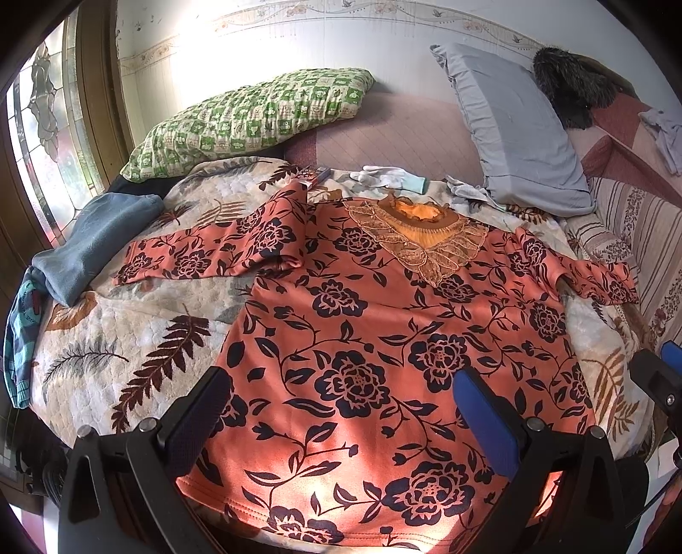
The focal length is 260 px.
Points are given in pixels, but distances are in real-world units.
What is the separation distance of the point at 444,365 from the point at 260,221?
358 mm

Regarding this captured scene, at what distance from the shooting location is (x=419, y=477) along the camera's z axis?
0.19 m

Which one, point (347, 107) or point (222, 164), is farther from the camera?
point (222, 164)

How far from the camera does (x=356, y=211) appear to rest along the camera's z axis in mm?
468

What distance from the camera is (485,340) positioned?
0.29 meters

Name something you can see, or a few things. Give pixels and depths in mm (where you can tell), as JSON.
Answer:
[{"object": "green checked pillow", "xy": [252, 115], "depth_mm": 493}, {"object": "small box", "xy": [313, 175], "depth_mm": 570}, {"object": "leaf-patterned blanket", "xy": [128, 341], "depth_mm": 267}, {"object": "blue folded garment", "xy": [94, 239]}, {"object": "grey pillow", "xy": [516, 128], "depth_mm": 440}]

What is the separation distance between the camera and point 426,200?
1.732 ft

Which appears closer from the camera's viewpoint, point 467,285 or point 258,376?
point 258,376

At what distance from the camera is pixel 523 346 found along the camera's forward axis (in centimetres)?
28.5

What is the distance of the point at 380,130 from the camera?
56.9 cm

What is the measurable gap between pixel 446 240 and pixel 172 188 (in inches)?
25.91

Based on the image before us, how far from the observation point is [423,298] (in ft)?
1.13

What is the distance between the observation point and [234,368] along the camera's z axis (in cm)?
25.3

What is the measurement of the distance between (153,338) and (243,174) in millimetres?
475

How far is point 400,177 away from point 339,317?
425mm

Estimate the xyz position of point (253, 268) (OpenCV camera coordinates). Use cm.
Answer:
(-13.1, -3.7, 38.0)

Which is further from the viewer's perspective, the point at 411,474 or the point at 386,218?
the point at 386,218

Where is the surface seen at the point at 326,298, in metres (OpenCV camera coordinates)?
(-0.018, 0.007, 0.324)
